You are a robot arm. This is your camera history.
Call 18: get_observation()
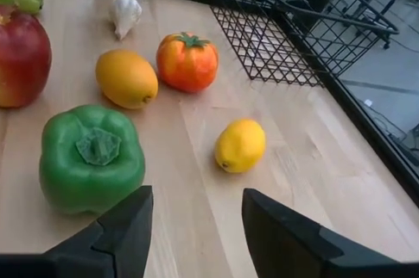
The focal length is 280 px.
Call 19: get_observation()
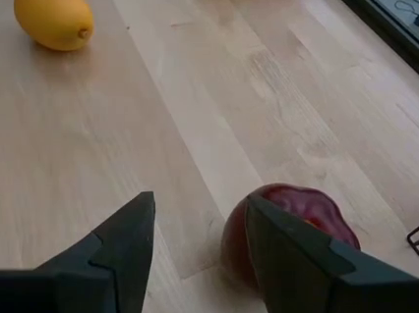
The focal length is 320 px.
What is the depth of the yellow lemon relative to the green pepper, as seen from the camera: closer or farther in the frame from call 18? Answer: farther
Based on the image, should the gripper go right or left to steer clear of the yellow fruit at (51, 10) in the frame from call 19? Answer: right
